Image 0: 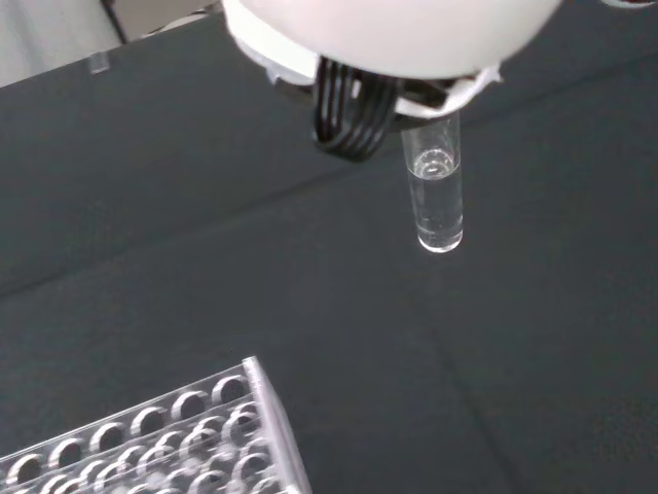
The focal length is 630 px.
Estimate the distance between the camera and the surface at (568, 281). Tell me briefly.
Roughly 44.8 centimetres.
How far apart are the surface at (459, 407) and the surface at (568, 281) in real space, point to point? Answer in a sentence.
I get 12.5 centimetres.
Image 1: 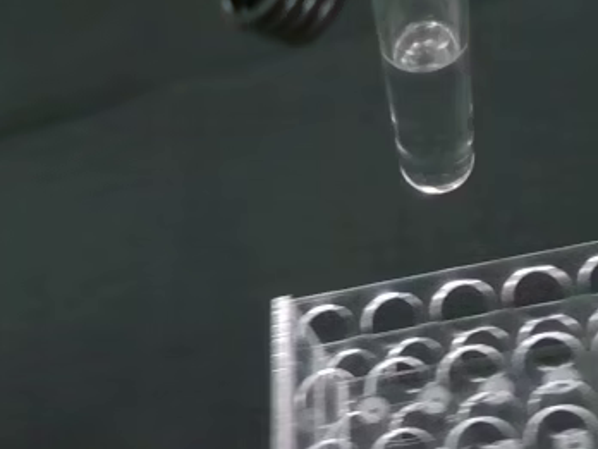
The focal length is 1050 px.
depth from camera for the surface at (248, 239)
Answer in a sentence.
The camera is 48.2 centimetres from the surface at (248, 239).
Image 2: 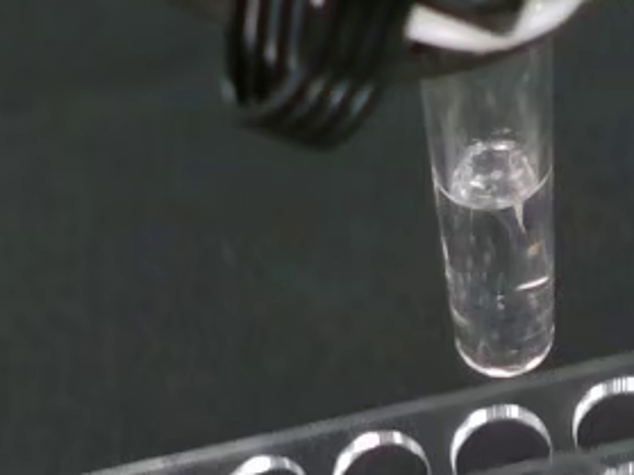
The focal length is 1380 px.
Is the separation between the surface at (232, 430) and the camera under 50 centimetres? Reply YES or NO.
YES
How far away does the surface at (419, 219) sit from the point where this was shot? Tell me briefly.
39.7 centimetres or so.
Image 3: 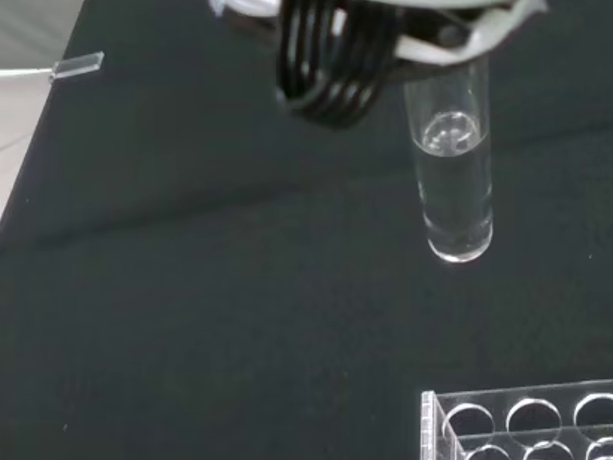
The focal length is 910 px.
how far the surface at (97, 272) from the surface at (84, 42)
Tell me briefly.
Approximately 25.6 centimetres.
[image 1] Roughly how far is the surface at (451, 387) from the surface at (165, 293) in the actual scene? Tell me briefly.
Somewhere around 14.3 centimetres.
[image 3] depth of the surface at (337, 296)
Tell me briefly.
Roughly 48.8 centimetres.
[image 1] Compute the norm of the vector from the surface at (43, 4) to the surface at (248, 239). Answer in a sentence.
I get 24.3 centimetres.
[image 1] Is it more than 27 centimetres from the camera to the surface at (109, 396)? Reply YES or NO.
YES
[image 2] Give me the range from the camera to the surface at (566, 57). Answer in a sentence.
I'd estimate 41.8 centimetres.
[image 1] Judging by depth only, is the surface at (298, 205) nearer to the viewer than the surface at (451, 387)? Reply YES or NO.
NO
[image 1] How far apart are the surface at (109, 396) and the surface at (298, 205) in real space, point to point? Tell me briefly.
About 12.0 centimetres apart.
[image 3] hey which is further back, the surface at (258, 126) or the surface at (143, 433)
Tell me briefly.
The surface at (258, 126), by depth.
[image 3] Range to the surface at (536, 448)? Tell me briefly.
Close to 38.6 centimetres.
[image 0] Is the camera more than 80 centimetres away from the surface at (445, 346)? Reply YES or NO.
NO
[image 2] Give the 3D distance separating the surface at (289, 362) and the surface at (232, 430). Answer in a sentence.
It comes to 2.5 centimetres.
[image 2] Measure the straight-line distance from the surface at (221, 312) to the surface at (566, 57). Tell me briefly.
Around 12.7 centimetres, point to point.
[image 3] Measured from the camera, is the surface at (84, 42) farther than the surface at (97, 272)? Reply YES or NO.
YES
